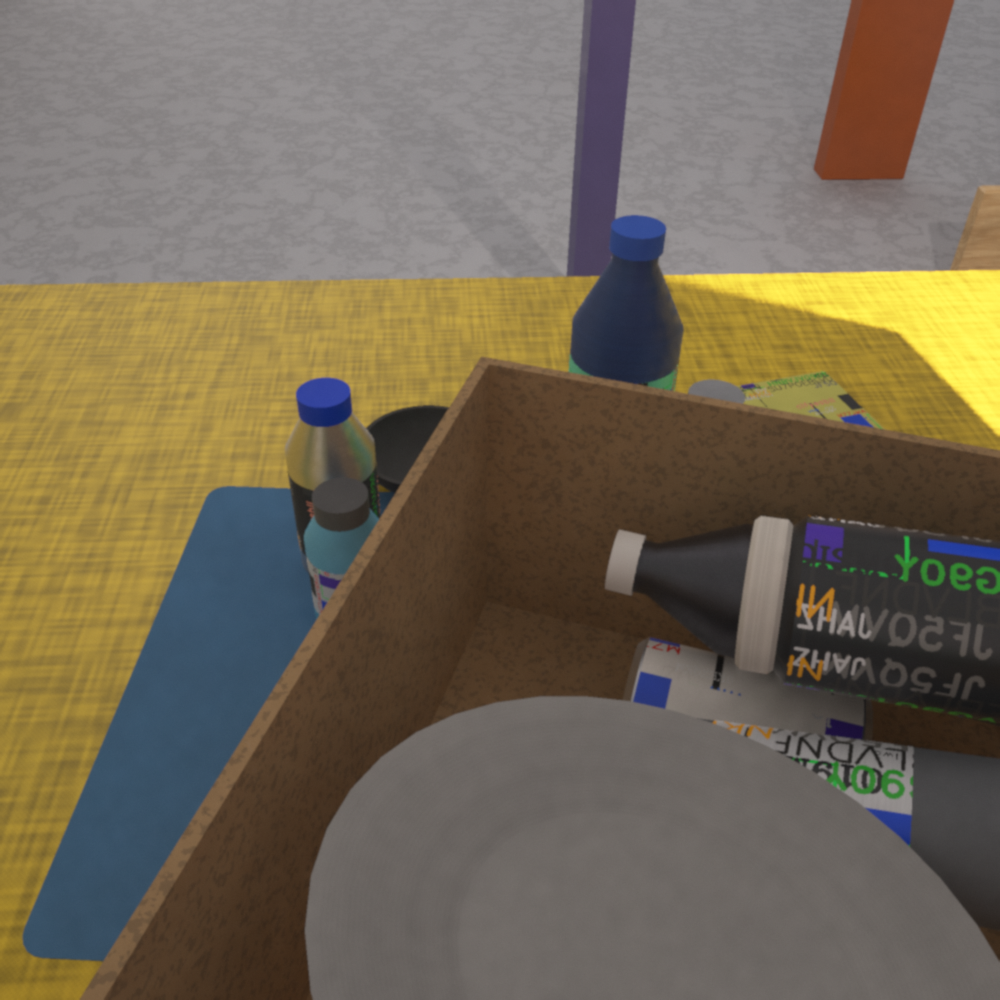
depth to the spot at 537,745 ... 35.5 cm
depth difference (the spot at 68,385 farther than the spot at 984,743) ... 25.1 cm
distance from camera to the jar at 874,613 ... 36.0 cm
the spot at 676,815 observed depth ... 34.9 cm
